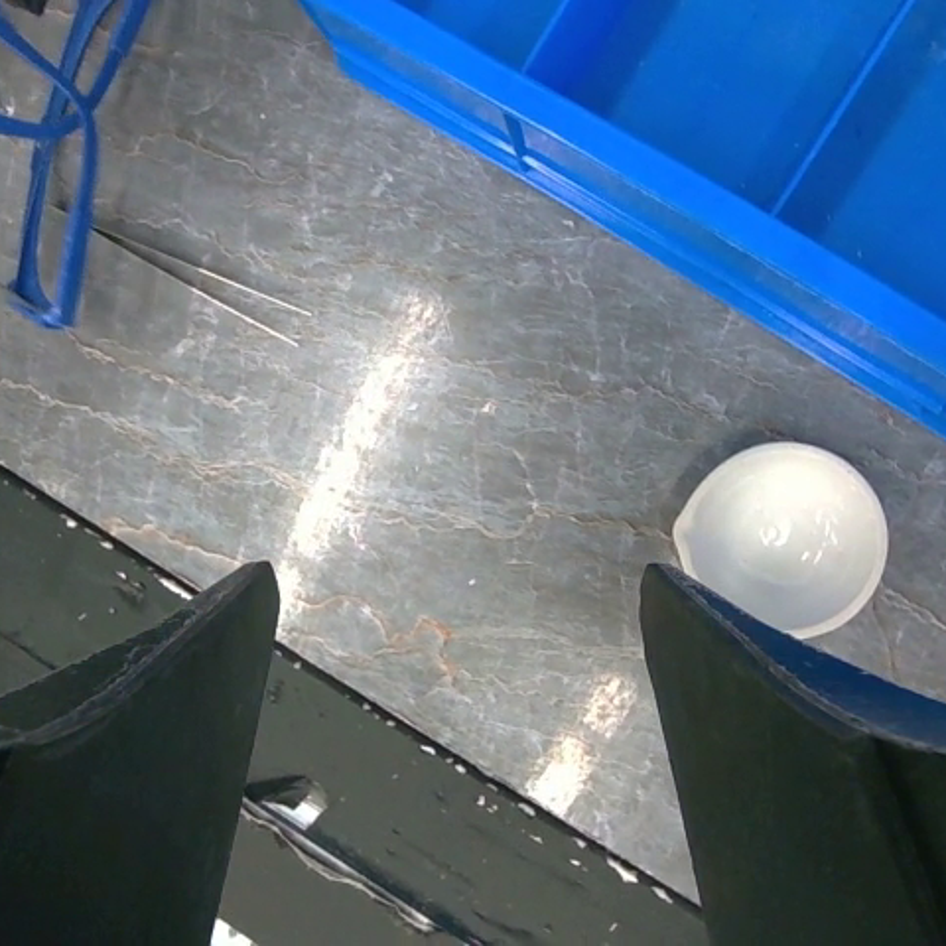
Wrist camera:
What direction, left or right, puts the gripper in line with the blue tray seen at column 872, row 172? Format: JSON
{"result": "right"}
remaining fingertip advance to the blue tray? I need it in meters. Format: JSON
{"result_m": 0.164}
